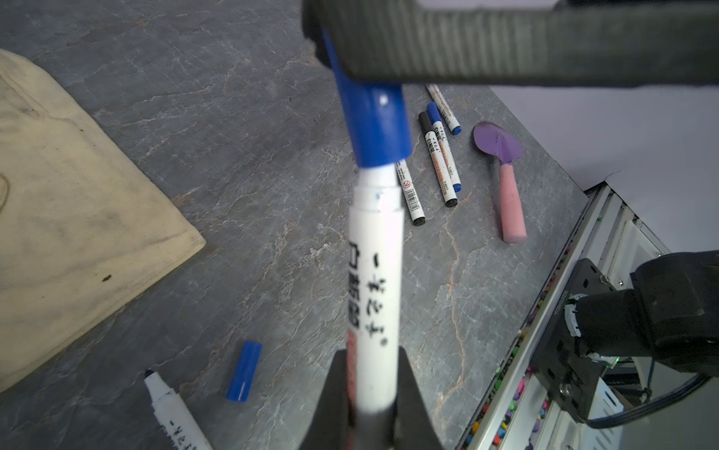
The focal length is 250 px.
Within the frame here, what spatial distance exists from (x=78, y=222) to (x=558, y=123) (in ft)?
2.126

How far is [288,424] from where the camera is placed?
0.591ft

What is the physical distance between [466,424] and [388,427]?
0.710 feet

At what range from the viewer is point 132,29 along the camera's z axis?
0.860ft

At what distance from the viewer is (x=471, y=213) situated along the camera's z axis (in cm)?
32.5

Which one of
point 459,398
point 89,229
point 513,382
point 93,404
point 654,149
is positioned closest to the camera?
point 93,404

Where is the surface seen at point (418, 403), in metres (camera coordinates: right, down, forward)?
(0.013, 0.041, 0.061)

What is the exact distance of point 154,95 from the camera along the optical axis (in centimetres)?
24.2

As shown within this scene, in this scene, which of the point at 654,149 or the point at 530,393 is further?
the point at 654,149

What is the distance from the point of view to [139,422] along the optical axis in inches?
6.14

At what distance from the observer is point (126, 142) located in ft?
0.712

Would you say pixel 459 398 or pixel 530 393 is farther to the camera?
pixel 530 393

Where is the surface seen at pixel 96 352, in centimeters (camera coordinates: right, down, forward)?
(-17.2, 7.8, 16.1)

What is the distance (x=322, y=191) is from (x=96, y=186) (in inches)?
6.91

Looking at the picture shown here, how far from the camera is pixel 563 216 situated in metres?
0.392

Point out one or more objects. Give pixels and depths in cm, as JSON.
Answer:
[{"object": "uncapped pen", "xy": [171, 409], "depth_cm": 15.4}, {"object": "pink handle", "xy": [505, 183], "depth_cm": 33.5}, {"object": "white pen", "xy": [375, 272], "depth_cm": 5.5}, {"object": "loose blue cap", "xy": [244, 370], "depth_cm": 17.4}]

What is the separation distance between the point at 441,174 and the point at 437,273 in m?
0.119

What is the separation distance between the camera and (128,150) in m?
0.215
